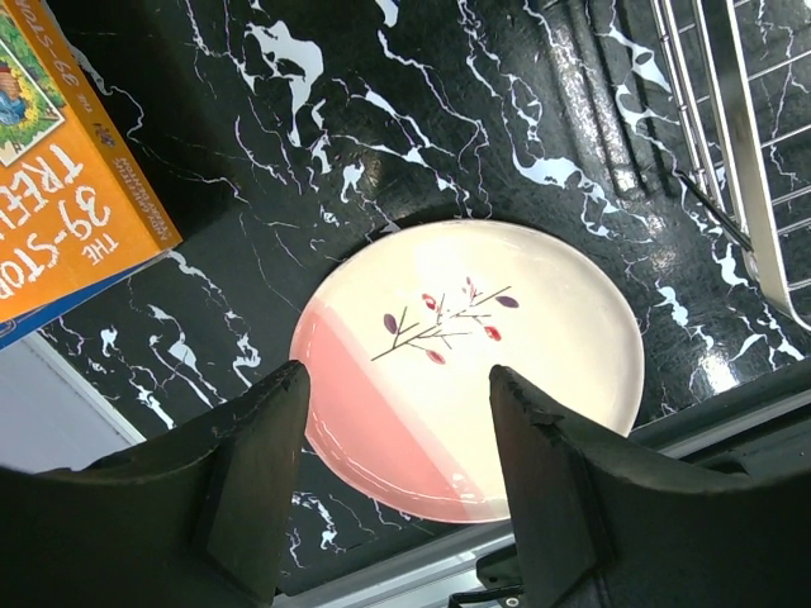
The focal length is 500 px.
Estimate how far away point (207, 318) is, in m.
0.301
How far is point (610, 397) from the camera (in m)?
0.296
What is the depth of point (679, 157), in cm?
24.6
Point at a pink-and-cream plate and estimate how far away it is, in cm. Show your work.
Position in the image: (401, 336)
Edges: (324, 461), (598, 269)
Apparent span = √((598 - 324)² + (461 - 269)²) = 335 px
True span ≈ 20.6 cm
Distance from the camera = focal length · true span / apparent span = 500 · 20.6 / 335 = 30.7 cm
